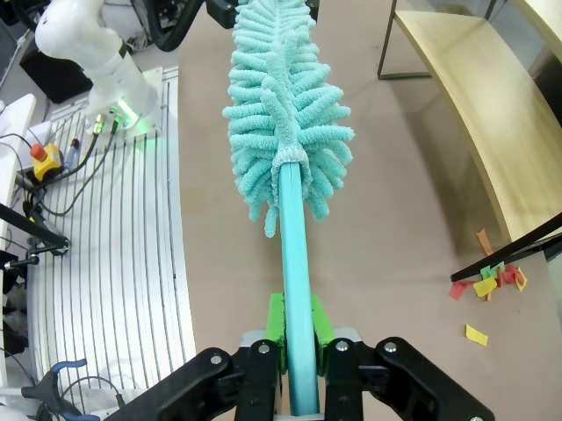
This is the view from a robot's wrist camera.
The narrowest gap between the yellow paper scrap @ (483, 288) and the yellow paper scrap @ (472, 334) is 1.8 inches.
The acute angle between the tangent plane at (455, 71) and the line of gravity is 89 degrees.
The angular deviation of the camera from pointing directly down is 22 degrees.
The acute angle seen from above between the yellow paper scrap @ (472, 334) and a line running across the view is 33 degrees.
